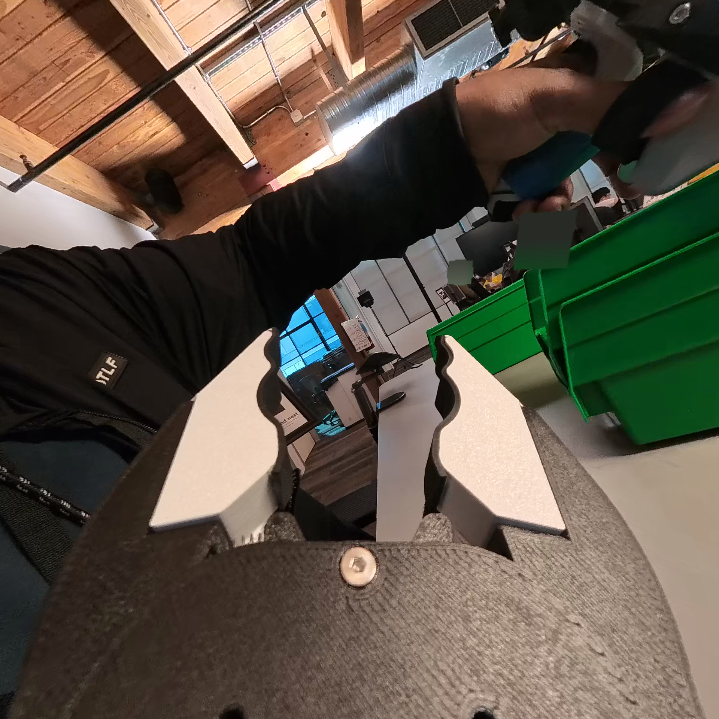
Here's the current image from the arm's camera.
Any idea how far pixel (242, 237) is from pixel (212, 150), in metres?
~3.568 meters
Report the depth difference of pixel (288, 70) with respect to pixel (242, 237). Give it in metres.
~2.355 meters
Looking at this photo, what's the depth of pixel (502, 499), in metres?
~0.066 meters
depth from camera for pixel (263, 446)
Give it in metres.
~0.076 meters
